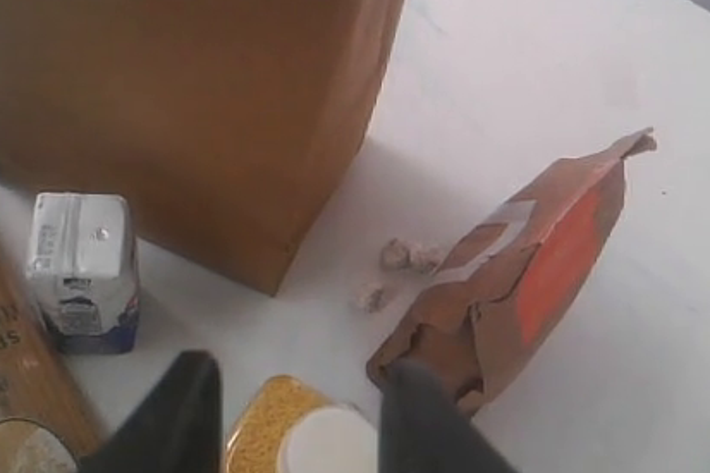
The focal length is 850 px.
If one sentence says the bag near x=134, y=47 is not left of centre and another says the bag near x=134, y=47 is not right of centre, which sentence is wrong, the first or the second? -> the first
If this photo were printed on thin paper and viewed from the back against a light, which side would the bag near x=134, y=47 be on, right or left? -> right
